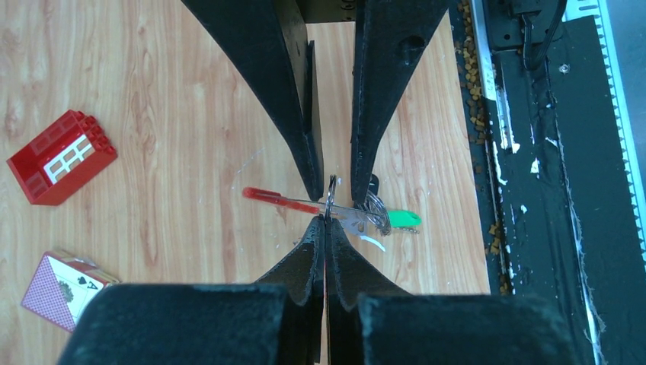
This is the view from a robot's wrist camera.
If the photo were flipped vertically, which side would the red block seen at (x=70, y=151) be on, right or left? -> Left.
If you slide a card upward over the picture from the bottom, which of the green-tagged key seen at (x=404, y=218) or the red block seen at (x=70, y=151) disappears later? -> The red block.
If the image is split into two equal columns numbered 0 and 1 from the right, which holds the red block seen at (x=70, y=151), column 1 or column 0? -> Column 1.
